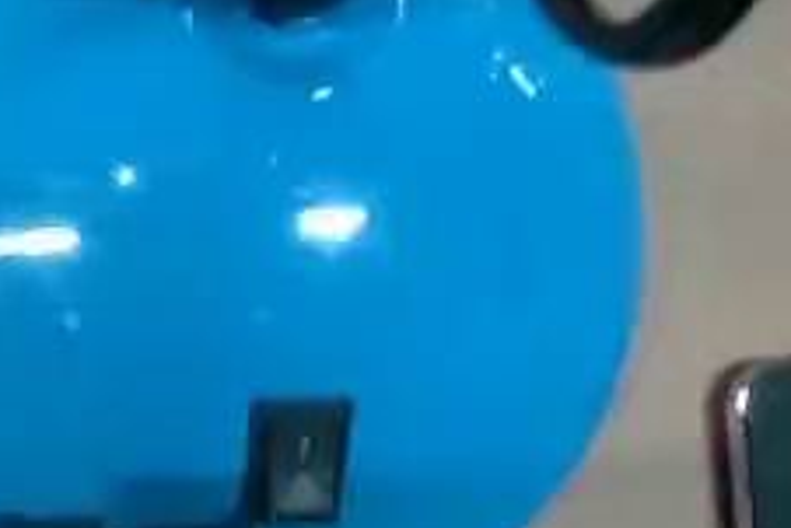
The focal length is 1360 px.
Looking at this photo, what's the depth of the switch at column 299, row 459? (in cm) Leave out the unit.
19.3
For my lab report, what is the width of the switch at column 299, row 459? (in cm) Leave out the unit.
1.4
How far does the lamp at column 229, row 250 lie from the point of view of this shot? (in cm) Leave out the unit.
21.9
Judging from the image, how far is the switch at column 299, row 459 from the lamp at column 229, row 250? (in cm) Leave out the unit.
4.0
